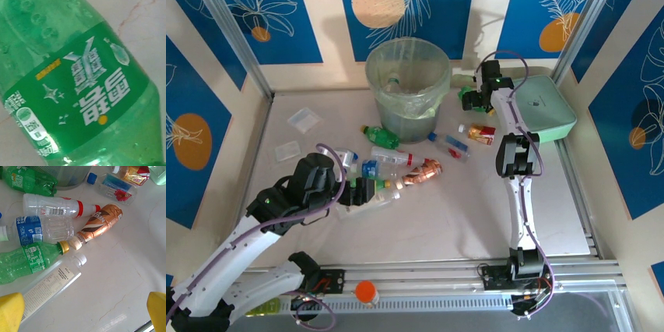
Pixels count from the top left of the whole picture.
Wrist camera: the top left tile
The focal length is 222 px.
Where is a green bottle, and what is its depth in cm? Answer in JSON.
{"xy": [53, 64], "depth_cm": 7.9}
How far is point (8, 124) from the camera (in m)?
0.13
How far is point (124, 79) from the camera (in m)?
0.08
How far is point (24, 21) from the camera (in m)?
0.08
